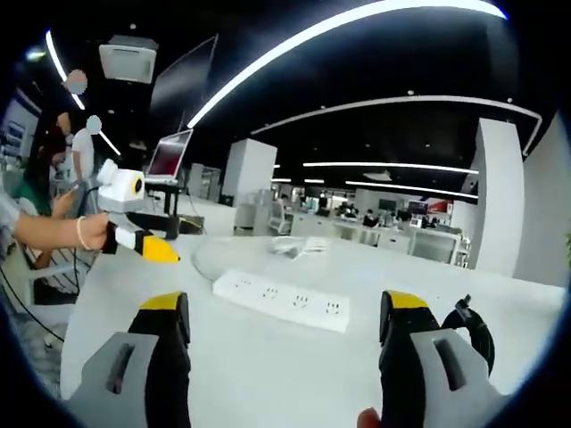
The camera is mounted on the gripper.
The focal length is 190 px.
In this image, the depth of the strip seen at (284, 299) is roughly 25.0 cm.
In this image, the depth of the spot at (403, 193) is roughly 437.9 cm.
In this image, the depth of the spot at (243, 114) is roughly 369.7 cm.
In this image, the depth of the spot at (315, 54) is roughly 174.7 cm.
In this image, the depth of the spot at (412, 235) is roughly 123.6 cm.
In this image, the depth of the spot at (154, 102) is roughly 76.5 cm.
